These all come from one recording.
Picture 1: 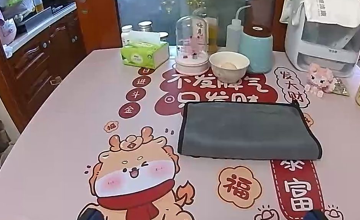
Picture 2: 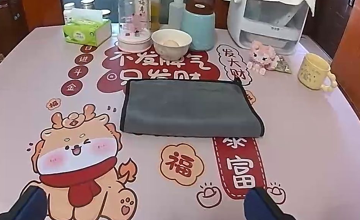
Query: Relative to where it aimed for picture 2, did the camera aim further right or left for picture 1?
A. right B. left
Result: B
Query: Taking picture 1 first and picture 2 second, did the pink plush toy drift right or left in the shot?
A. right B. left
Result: B
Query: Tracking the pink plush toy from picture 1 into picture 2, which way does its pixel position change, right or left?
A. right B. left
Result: B
